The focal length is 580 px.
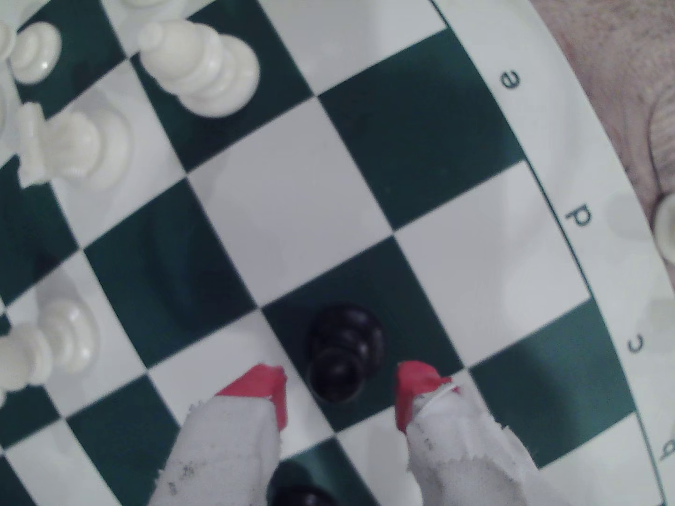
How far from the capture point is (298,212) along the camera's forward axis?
138 mm

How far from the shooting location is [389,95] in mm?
133

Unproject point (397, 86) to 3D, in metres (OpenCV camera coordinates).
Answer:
(0.014, -0.040, 0.132)

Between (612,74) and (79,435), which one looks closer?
(612,74)

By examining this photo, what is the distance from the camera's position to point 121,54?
0.452ft

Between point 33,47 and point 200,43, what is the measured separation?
0.222ft

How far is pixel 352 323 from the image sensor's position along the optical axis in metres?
0.132

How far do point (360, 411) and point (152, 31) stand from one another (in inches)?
3.99

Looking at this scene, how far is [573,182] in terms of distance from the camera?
13.0 cm

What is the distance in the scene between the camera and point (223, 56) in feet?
0.372

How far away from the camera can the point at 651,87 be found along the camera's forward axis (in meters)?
0.126

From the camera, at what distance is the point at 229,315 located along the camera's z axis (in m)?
0.142

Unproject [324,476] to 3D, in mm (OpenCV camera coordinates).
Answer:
(-4, 59, 144)

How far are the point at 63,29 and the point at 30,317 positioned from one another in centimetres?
8.6

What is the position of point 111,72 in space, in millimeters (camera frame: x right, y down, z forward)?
(-61, -49, 139)

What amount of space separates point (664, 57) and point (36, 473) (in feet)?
0.756

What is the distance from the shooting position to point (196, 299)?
0.143m

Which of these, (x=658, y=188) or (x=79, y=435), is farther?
(x=79, y=435)

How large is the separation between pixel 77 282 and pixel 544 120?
0.130 m

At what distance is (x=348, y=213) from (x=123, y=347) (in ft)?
0.232
